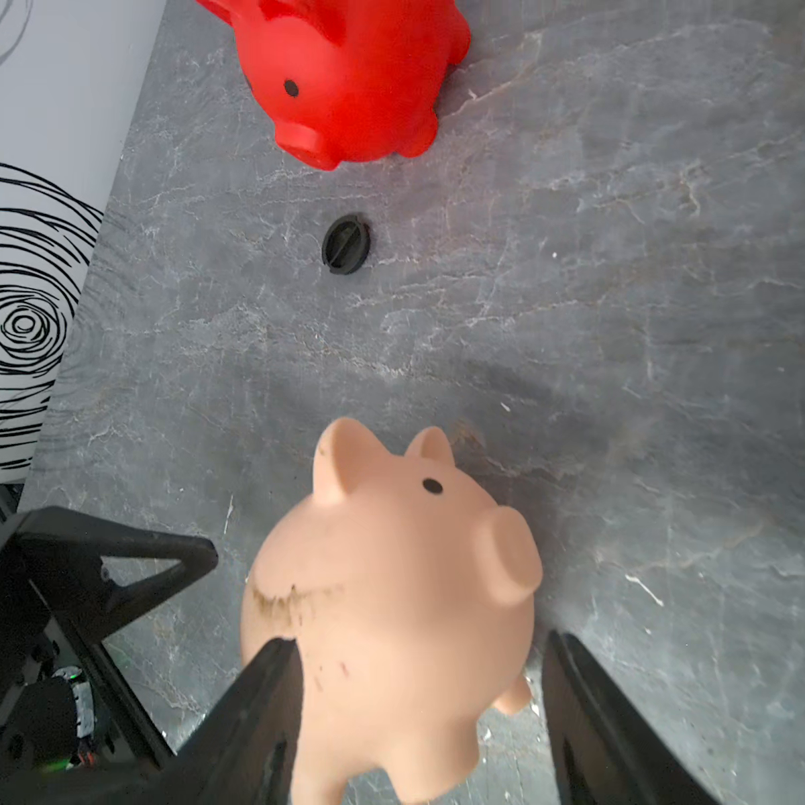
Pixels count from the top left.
Along the tool axis, the pale pink piggy bank seen at 395,574 sits beyond the tool tip by 0.035 metres.
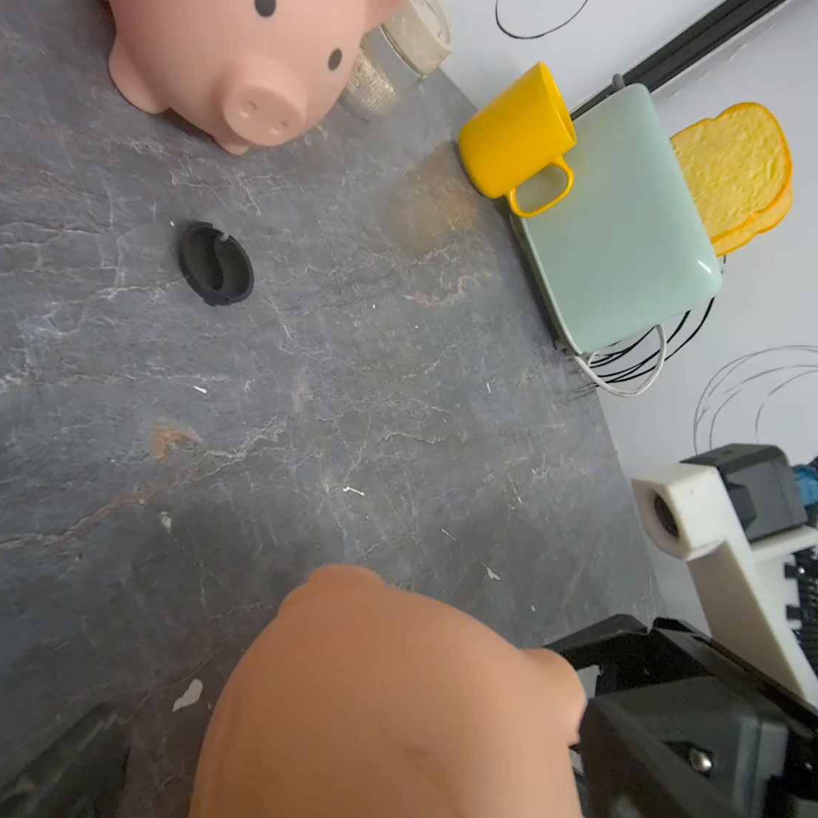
Along the tool axis, the pale pink piggy bank seen at 240,59 sits beyond the tool tip by 0.159 metres.
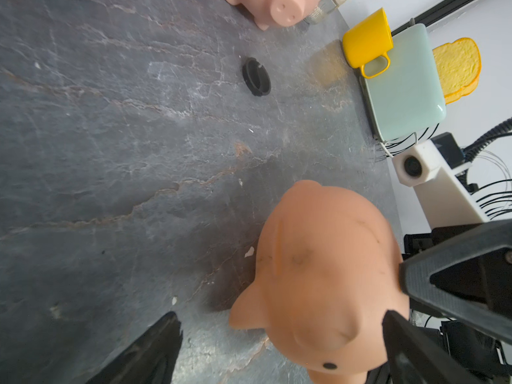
Along the tool axis, the peach piggy bank seen at 322,292 sits beyond the tool tip by 0.013 metres.
